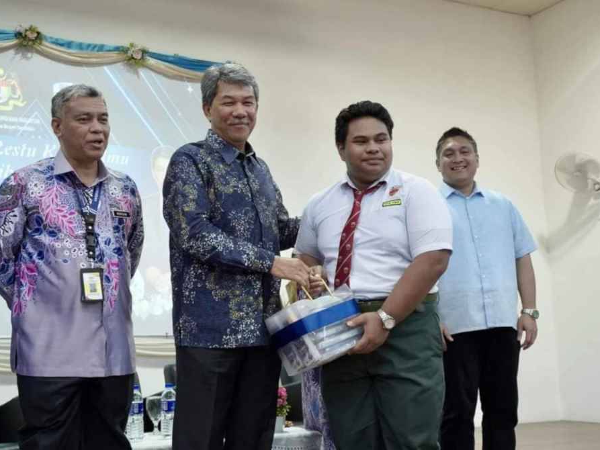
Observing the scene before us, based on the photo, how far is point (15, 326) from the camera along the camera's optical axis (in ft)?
6.90

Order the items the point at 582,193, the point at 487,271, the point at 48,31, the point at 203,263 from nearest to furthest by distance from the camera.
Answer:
the point at 203,263 → the point at 487,271 → the point at 48,31 → the point at 582,193

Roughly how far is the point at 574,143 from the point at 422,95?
1.54 meters

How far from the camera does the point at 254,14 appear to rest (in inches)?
248

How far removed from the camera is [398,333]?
7.10ft

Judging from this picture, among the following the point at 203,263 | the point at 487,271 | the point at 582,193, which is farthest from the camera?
the point at 582,193

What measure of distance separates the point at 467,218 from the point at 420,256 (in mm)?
1220

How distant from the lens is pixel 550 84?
7437 mm

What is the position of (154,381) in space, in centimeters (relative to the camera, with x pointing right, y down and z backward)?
(-107, 116, -545)

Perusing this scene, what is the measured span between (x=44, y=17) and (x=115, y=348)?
13.3ft

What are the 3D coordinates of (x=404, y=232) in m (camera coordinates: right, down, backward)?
(0.31, 0.02, -2.21)

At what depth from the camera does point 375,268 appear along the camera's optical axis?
2.20m

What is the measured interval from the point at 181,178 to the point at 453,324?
1.52 meters

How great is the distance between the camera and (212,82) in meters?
2.23

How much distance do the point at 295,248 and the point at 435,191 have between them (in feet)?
1.72

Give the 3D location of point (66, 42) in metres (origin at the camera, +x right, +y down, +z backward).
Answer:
(-1.72, -1.34, -5.41)

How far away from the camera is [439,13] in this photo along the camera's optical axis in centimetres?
724

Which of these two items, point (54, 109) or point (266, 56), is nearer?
point (54, 109)

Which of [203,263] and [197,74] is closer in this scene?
[203,263]

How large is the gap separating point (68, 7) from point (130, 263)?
383 centimetres

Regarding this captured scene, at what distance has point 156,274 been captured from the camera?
18.1 feet

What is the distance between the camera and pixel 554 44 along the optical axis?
744 cm

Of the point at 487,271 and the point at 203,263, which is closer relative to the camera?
the point at 203,263
